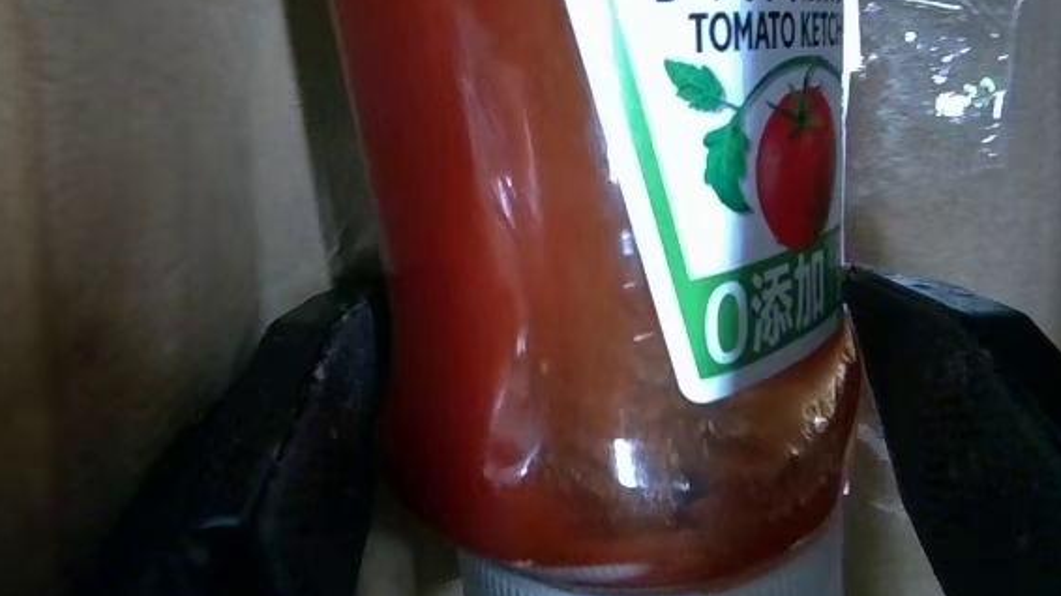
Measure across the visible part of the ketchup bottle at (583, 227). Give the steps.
Real size ≈ 5.3 cm
Edge pixels: (383, 233), (842, 221)
Size in pixels = √((842 - 383)² + (233 - 221)²) = 459 px
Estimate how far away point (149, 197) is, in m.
0.071
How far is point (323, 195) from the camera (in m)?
0.091
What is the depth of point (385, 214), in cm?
8.2
